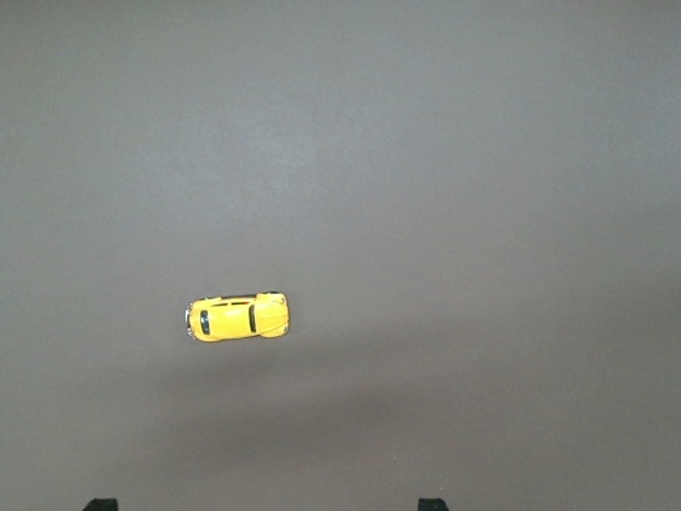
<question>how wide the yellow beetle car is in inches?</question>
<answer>approx. 1.8 in</answer>
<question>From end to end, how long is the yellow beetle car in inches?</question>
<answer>approx. 4.3 in</answer>
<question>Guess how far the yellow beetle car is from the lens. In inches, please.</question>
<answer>approx. 20.9 in</answer>
